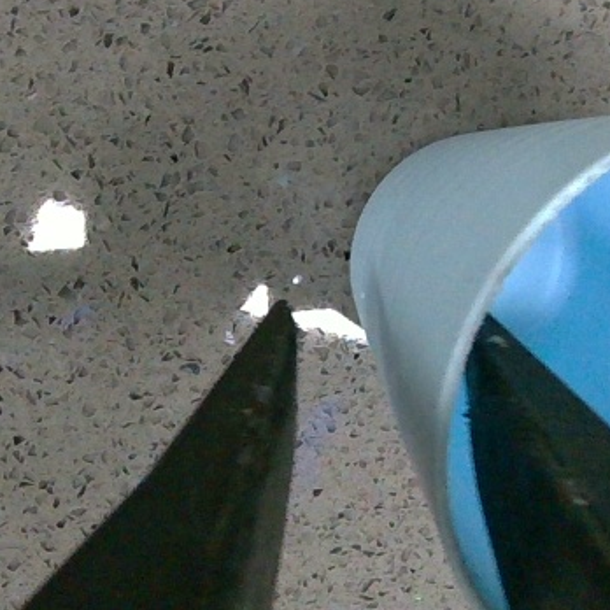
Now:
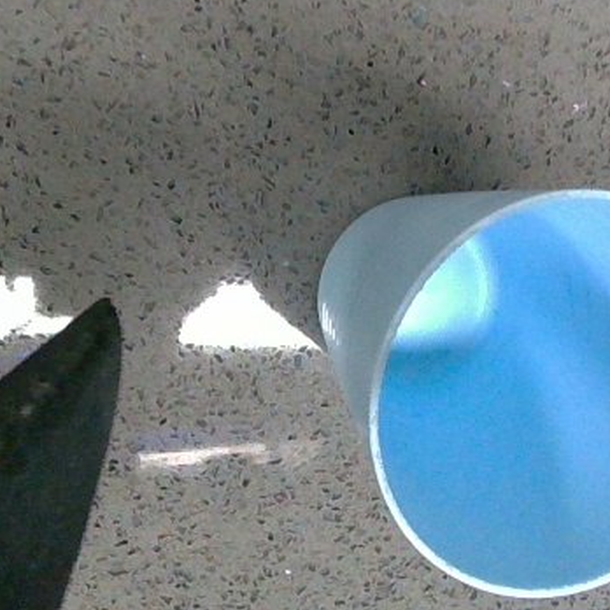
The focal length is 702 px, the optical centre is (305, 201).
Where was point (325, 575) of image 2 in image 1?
out of view
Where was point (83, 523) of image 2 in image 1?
on the gripper
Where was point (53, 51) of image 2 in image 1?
out of view
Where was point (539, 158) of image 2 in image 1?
out of view
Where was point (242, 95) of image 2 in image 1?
out of view
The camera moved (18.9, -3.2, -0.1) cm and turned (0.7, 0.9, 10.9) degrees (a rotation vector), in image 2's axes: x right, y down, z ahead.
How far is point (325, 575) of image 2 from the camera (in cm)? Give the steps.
In image 1: out of view, so can't triangulate
Estimated depth ≈ 21.1 cm
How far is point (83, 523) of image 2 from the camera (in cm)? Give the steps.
In image 1: it moves with the camera, so can't triangulate
Estimated depth ≈ 9.2 cm
